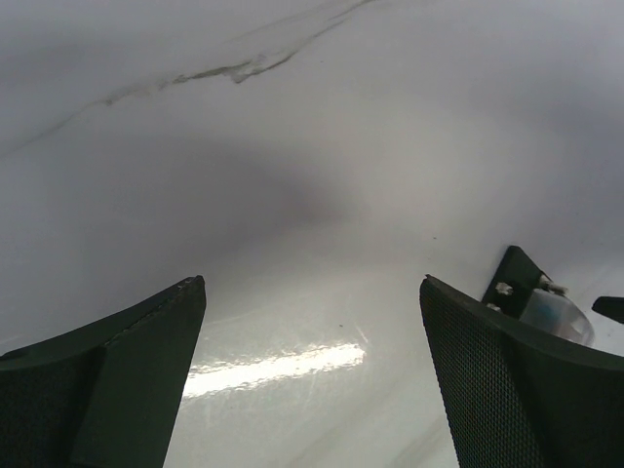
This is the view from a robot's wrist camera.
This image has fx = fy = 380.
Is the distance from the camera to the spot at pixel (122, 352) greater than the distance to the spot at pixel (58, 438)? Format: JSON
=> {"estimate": true}
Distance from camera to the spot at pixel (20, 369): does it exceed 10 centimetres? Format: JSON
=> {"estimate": false}
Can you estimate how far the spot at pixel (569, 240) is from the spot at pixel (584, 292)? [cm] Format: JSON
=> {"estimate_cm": 5.0}
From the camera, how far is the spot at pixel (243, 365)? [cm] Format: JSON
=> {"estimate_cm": 17.0}
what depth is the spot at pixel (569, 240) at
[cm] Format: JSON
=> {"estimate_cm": 27.7}
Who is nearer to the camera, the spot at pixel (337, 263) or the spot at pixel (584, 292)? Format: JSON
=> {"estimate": "spot at pixel (337, 263)"}
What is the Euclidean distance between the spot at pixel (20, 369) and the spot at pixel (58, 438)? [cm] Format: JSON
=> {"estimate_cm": 1.9}
